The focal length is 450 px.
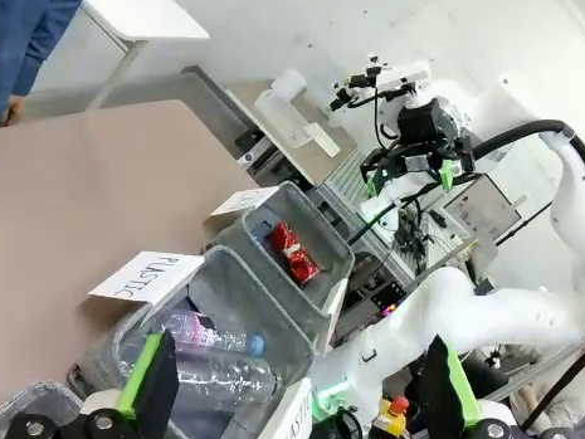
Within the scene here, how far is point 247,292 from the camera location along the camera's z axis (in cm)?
68.4

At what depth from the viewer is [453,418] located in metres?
0.103

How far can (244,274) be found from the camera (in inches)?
26.63

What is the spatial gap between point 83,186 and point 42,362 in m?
0.327

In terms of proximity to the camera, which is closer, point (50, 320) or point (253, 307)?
point (50, 320)

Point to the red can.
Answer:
[292, 252]

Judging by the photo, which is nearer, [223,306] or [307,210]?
[223,306]

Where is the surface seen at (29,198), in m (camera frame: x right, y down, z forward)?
(-0.379, -0.037, 0.582)

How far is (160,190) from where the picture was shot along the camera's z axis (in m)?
0.819

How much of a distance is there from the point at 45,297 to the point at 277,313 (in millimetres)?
335

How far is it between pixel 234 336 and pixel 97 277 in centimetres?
21.9

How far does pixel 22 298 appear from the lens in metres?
0.475

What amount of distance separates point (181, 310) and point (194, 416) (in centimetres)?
16.6

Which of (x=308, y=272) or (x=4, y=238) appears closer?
(x=4, y=238)

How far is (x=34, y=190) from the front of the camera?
1.966 ft

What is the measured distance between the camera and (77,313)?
52.1 cm

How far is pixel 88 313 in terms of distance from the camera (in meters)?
0.533

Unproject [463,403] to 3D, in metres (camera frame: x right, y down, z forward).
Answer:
(0.044, 0.046, 0.103)
